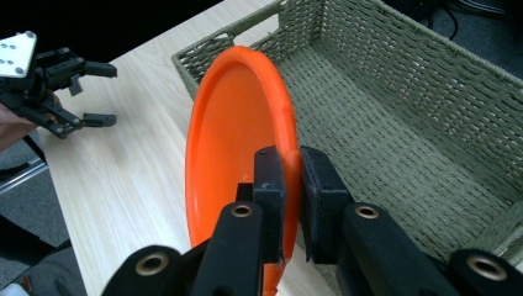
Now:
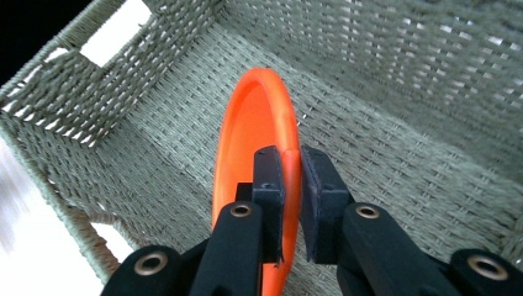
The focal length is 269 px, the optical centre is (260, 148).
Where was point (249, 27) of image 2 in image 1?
[334, 56]
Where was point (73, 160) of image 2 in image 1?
hidden
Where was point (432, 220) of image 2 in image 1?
[440, 208]
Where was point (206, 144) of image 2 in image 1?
hidden
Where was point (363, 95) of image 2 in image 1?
[408, 122]
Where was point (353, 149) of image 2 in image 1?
[395, 154]
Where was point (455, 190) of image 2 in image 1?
[459, 194]
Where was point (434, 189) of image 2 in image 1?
[445, 191]
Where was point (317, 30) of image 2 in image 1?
[388, 71]
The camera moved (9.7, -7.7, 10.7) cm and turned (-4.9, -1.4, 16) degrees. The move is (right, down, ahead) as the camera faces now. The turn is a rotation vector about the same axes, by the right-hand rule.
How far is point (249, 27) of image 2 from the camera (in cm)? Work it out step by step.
In image 1: (334, 56)
Lens distortion: small
Without the rotation = (334, 56) rotated by (4.9, 1.4, -16) degrees = (311, 10)
Parallax in x = 311 - 249 = 62 px
Pixels from centre = 311 - 260 = 51 px
Depth = (focal length * move right - pixels from centre * move ahead) / parallax = (269 * 9.7 - 51 * 10.7) / 62 = (2609.3 - 545.7) / 62 = 2063.6 / 62 = 33.3 cm
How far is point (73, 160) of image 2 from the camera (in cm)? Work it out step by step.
In image 1: hidden, so can't triangulate
Estimated depth: about 25.3 cm
